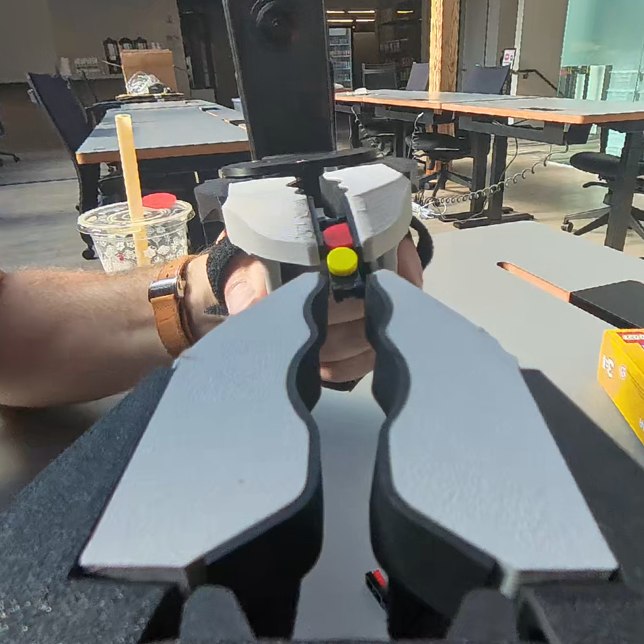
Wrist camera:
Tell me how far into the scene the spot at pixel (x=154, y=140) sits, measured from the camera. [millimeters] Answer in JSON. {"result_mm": 1831}
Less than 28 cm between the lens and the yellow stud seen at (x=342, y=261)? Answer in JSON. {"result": true}
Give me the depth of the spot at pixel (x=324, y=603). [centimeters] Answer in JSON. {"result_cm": 26}
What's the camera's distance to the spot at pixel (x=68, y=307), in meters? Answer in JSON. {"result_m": 0.35}
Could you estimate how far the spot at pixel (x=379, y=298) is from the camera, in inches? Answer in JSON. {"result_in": 5}
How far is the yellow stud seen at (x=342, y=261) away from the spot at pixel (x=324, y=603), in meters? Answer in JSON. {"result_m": 0.20}
